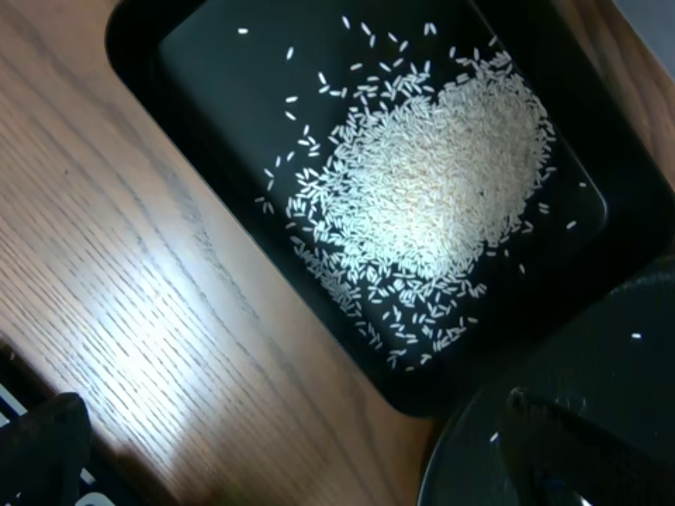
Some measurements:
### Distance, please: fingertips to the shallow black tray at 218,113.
Roughly 20.5cm.

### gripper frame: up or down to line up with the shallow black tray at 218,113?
Up.

